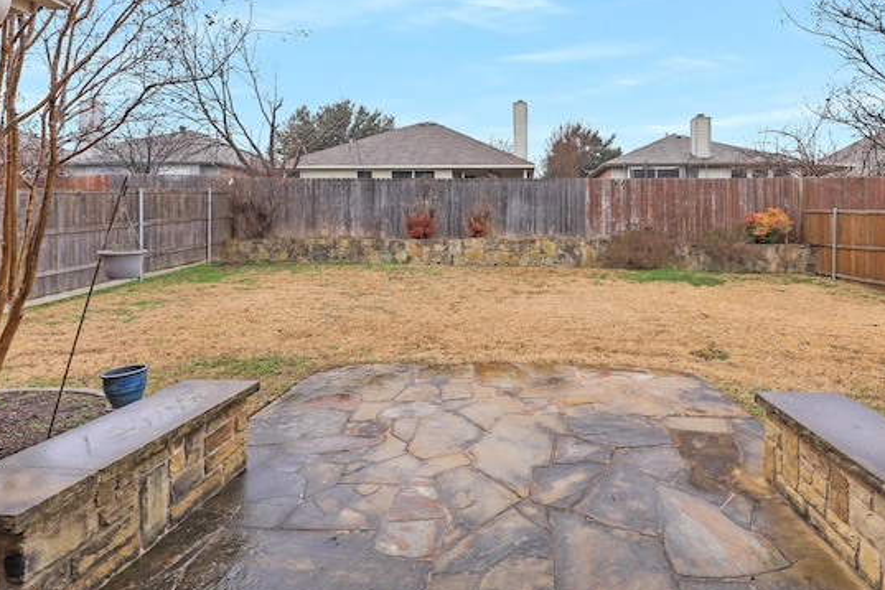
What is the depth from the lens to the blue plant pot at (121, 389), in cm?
312.1
